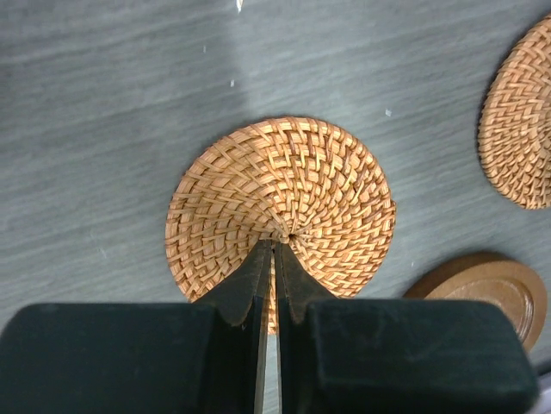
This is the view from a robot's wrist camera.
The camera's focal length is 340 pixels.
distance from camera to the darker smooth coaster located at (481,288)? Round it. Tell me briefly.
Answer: I'd estimate 19 cm.
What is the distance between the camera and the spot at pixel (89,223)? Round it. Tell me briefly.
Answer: 14 cm, roughly.
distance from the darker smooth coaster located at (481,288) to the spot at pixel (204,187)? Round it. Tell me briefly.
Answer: Around 17 cm, point to point.
